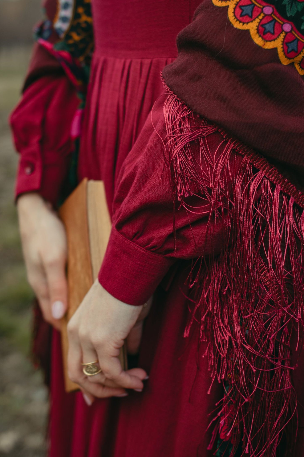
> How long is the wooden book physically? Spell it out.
Twenty-two centimetres
